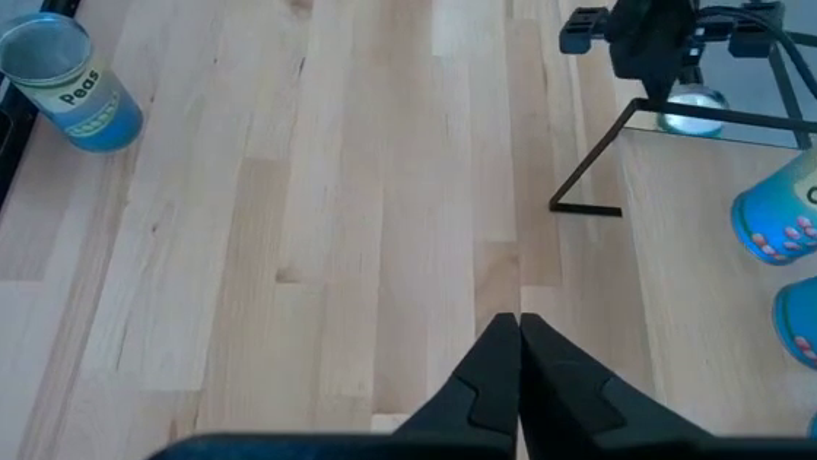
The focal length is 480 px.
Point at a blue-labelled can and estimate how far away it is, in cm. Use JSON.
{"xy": [50, 63], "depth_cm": 36.8}
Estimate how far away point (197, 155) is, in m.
0.465
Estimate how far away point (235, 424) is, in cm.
38.9
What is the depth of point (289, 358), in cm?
41.5
